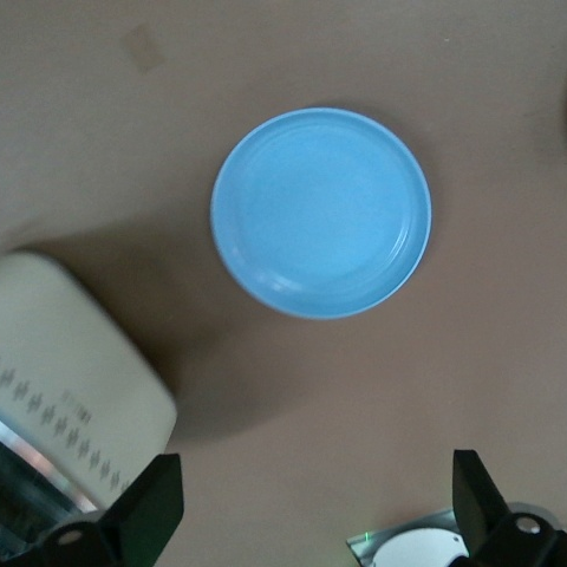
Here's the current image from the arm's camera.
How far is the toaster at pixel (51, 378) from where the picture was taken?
Its depth is about 36.0 cm.
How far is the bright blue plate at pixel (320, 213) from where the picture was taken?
Its depth is about 43.3 cm.
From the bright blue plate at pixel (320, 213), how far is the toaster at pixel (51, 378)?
Roughly 26.4 cm.
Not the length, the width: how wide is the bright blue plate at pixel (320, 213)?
About 20.1 cm, judging by the image.
